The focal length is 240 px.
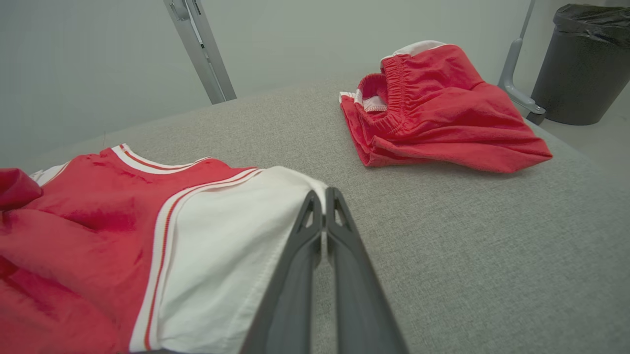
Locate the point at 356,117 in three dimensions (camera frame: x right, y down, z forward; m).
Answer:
(0.051, -0.070, 0.286)

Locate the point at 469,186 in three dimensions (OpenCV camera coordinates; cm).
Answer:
(13.2, 0.9, 20.2)

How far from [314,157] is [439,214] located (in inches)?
4.91

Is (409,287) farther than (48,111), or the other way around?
(48,111)

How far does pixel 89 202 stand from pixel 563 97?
1.210m

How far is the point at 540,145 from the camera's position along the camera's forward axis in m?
0.194

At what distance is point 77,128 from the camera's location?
0.647 meters

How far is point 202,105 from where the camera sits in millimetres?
691

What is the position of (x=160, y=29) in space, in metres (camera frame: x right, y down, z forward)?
(-0.362, -0.349, 0.560)

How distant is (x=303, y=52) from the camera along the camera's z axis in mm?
676

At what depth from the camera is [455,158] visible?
20.2 centimetres

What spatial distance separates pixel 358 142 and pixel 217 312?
0.180m

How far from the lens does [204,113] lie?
0.381 metres

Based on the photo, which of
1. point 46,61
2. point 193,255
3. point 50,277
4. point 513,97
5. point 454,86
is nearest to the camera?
point 193,255

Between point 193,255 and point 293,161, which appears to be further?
point 293,161

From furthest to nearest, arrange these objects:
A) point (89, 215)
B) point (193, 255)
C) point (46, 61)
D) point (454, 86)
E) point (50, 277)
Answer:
point (46, 61) → point (454, 86) → point (89, 215) → point (50, 277) → point (193, 255)

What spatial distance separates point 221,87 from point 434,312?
0.718m

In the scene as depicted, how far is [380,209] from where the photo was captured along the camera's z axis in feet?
0.645

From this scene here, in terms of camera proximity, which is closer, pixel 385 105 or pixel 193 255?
pixel 193 255

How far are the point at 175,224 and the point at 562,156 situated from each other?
1.084 feet

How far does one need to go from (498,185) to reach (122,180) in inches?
14.02

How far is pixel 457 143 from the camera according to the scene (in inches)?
8.34

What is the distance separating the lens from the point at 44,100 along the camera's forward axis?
58.4 centimetres
